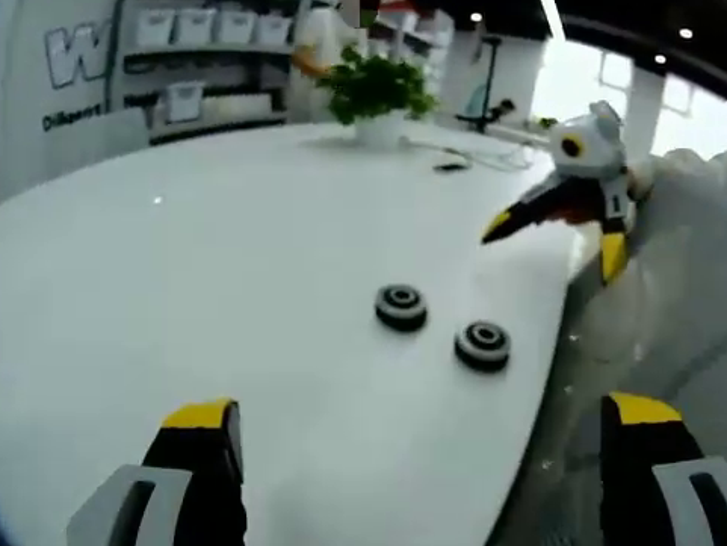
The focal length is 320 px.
(1) I'd like the distance from the camera to the point at (236,46).
Solution: 168.4 cm
(2) Estimate the real-world distance between the point at (351,115) and the point at (494,384).
Solution: 83.3 cm
(3) Given 6 cm, is the point at (296,481) nearer the camera than that? (yes/no)
Solution: No
(4) In the actual world, the point at (349,466) is how far from the point at (236,46)?
Solution: 240.9 cm
(5) distance camera the point at (351,115)
Solution: 83.9 cm
(6) Quick check: how far is the point at (522,413) from the point at (296,481)?
Solution: 14.7 cm
(7) Looking at this photo, what's the depth of the point at (522,413)?
Solution: 18.2 cm
